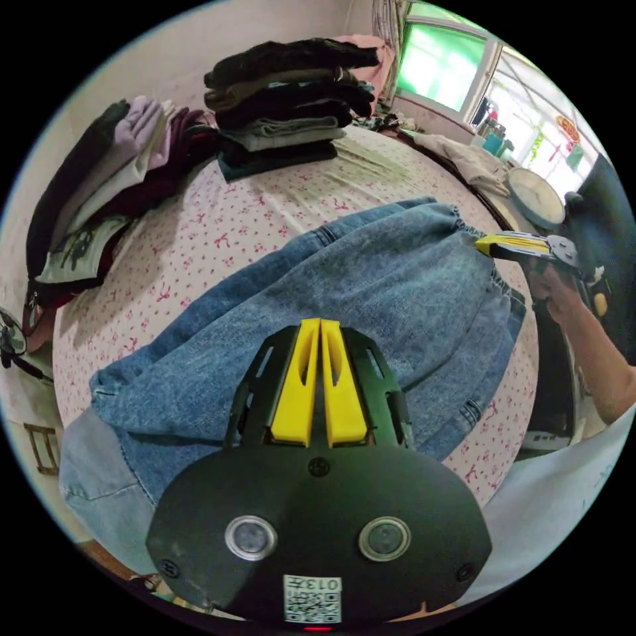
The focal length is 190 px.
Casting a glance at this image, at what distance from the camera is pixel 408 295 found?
187 millimetres

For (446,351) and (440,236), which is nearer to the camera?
(446,351)

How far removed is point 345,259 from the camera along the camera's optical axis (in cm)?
19.8

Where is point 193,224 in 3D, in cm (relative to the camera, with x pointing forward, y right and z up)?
(26.4, -23.0, 17.9)

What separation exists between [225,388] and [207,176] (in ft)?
1.583

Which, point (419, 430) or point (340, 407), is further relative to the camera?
point (419, 430)

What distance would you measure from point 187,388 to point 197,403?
0.058 ft

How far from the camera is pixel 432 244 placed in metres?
0.228

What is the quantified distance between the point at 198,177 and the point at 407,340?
557 mm

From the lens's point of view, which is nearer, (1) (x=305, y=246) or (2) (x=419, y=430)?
(2) (x=419, y=430)

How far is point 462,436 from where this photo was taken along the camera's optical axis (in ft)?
0.500

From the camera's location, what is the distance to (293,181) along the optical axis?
0.312 metres

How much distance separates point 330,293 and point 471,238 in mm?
276

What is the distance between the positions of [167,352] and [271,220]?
24.4 cm

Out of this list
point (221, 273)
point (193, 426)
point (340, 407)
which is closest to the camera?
point (340, 407)

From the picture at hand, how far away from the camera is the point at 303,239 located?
0.212 m

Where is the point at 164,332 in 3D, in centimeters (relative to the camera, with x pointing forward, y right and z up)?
(17.7, -18.6, -1.1)

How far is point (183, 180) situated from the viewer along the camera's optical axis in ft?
1.033

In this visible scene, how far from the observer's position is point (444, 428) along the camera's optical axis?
0.155 metres

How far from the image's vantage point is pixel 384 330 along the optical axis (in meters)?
0.180

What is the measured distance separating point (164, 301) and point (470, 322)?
422mm

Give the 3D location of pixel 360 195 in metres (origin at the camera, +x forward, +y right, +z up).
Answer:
(0.309, 0.077, 0.246)

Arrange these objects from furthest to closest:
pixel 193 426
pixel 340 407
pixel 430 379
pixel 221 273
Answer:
pixel 221 273
pixel 430 379
pixel 193 426
pixel 340 407
